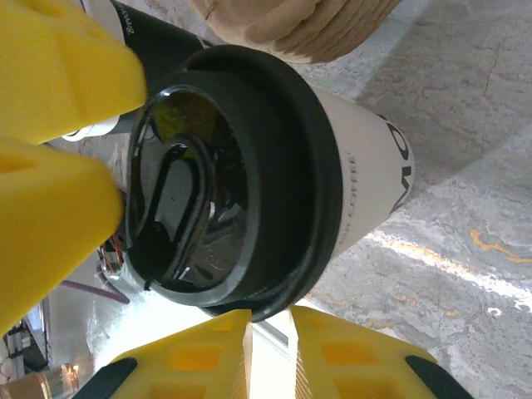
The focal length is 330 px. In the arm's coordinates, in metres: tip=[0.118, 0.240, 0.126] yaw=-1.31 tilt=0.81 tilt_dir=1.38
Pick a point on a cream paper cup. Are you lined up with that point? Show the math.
Cream paper cup: pixel (366, 174)
Going straight down, the gripper lands at: (413, 244)
Gap right in the image ≈ 0.015 m, ignoring height (the point only appears left of the landing spot because of the viewpoint)
Gap up in the image ≈ 0.041 m
Image right, in the arm's axes = (cos(yaw), sin(yaw)) = (cos(-1.31), sin(-1.31)) = (0.258, -0.966)
Image up, in the arm's axes = (-sin(yaw), cos(yaw)) = (0.966, 0.258)
Move = gap right × image right + gap up × image up = 0.015 × (0.258, -0.966) + 0.041 × (0.966, 0.258) = (0.043, -0.004) m
New position = tip + move = (0.118, 0.240) + (0.043, -0.004) = (0.161, 0.236) m
Length of the move = √(0.043² + (-0.004)²) = 0.043 m
Lined up (within 0.02 m)? 0.043 ≥ 0.02, so no
